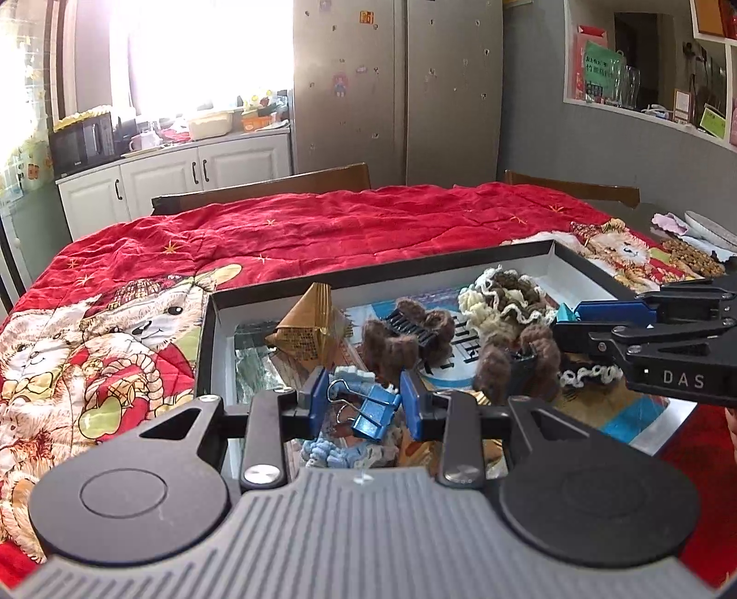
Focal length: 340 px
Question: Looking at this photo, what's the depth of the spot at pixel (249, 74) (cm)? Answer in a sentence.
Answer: From where the picture was taken, the spot at pixel (249, 74) is about 163.3 centimeters away.

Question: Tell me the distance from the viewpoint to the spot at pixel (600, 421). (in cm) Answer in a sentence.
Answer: The spot at pixel (600, 421) has a depth from the camera of 16.1 centimeters.

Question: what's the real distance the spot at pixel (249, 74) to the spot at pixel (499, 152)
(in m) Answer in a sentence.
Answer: The real-world distance between the spot at pixel (249, 74) and the spot at pixel (499, 152) is approximately 1.463 meters.

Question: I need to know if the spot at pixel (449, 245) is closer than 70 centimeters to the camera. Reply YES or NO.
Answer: YES.

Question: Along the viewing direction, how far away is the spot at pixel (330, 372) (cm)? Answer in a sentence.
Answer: The spot at pixel (330, 372) sits 19.2 centimeters from the camera.

